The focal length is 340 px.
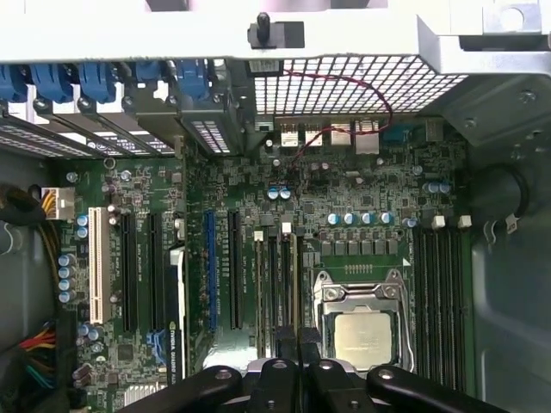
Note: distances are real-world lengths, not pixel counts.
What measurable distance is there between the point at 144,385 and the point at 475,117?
29.3 cm

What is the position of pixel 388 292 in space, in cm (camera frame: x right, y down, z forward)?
(8.8, 6.3, 26.3)

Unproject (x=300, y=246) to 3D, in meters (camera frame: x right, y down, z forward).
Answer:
(0.021, 0.027, 0.265)

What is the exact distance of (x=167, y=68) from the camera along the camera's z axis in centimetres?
15.1

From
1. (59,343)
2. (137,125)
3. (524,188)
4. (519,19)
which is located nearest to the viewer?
(519,19)

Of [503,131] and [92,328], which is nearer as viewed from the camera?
[503,131]

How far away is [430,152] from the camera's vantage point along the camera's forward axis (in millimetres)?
272

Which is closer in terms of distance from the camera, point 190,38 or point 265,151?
point 190,38

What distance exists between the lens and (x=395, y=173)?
0.27 metres

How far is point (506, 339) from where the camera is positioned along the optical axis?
0.24 metres

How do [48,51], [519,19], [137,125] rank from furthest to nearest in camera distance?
[137,125] > [519,19] > [48,51]

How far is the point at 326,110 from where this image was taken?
0.23 metres

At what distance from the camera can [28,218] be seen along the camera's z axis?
213mm

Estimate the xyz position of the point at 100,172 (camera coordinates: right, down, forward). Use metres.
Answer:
(-0.135, -0.030, 0.264)

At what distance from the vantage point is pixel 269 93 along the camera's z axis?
0.625ft

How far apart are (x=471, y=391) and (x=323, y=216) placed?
0.591 ft

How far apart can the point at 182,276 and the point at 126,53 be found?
0.399 feet

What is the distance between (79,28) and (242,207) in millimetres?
168

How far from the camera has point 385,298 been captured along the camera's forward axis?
0.26 meters

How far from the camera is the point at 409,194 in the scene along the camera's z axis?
0.885 feet

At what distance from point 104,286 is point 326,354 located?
0.17 metres

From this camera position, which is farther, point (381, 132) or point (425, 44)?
point (381, 132)

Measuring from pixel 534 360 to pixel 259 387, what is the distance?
20.6cm
